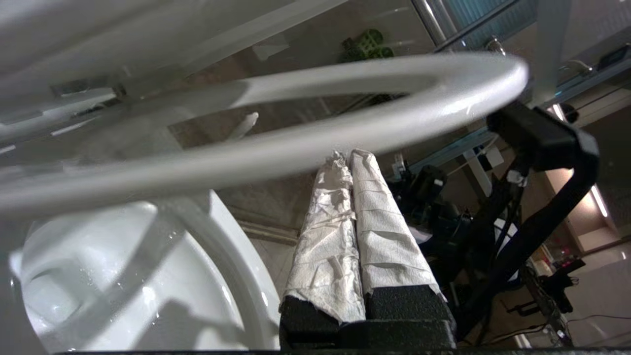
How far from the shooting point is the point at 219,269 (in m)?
0.591

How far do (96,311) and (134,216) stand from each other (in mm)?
158

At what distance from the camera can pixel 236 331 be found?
57.0 cm

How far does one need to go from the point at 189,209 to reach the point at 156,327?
0.677ft

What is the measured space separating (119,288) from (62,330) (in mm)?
88

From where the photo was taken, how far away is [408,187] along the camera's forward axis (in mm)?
609

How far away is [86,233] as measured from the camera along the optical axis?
504 millimetres

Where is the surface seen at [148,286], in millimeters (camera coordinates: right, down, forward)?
(-291, 179, 555)

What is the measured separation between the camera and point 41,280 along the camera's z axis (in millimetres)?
482

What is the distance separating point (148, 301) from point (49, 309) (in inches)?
5.19

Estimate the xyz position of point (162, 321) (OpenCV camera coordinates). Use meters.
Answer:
(-0.264, 0.238, 0.550)

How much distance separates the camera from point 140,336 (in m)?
0.526

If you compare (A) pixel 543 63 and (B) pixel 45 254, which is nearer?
(B) pixel 45 254

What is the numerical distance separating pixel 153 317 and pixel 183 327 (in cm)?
5.2

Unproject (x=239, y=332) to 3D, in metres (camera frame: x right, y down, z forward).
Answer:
(-0.137, 0.265, 0.569)

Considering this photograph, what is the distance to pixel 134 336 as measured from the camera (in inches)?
20.54

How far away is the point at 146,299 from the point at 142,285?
0.025 meters

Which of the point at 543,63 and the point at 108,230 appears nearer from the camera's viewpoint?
the point at 108,230

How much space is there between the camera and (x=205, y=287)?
58.2 centimetres

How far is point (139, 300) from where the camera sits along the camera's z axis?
54.4 cm
